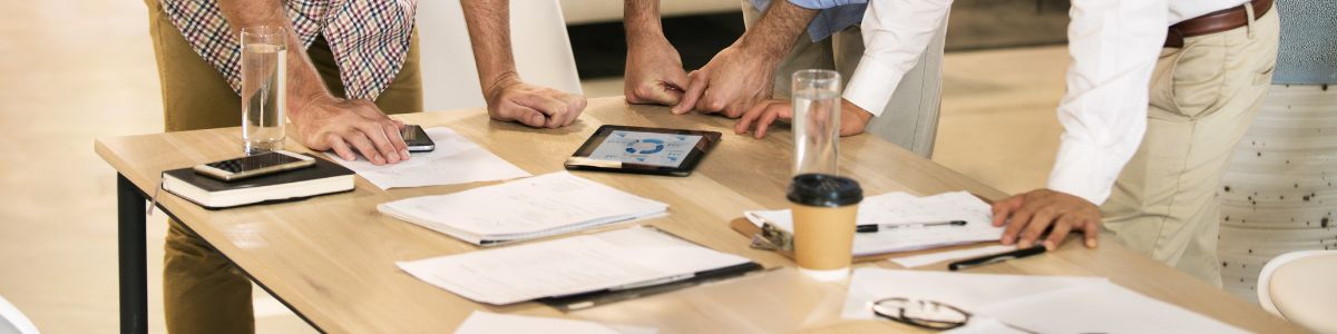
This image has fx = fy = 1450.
Work out how long the black notebook is. Measure in m.
My estimate is 0.19 metres.
Distance of the clipboard at [753, 232] from the lens (m)?
About 1.35 metres.
How much does the glass of water at [263, 88] measure along its longest side (m)?
Maybe 0.14 metres.
